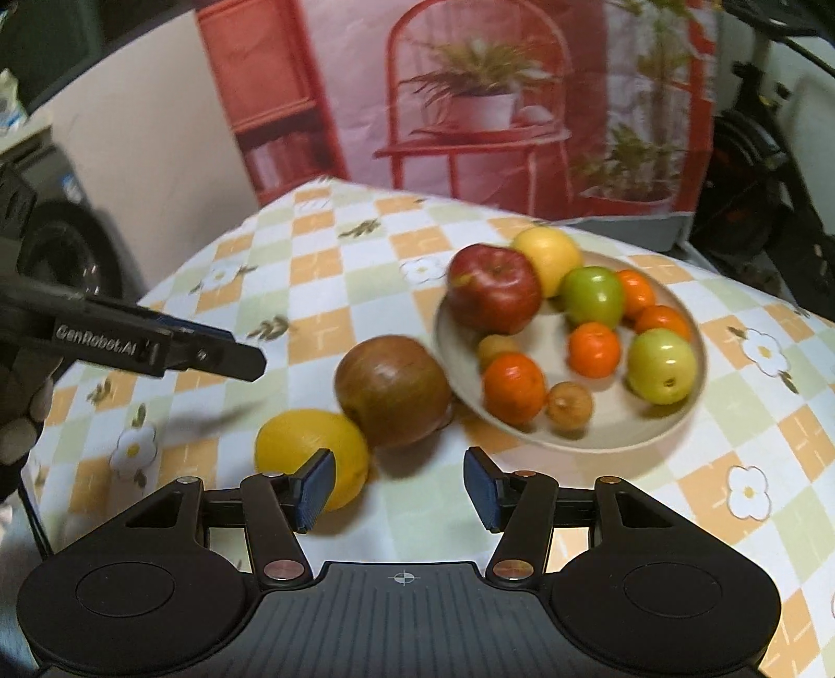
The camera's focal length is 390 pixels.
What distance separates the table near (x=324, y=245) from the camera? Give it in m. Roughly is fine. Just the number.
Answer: 0.41
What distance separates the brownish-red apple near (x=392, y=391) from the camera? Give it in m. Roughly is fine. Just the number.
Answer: 0.19
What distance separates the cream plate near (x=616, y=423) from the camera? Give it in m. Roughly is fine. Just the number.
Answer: 0.21
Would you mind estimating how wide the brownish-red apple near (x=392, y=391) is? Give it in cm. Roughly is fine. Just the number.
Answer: 5
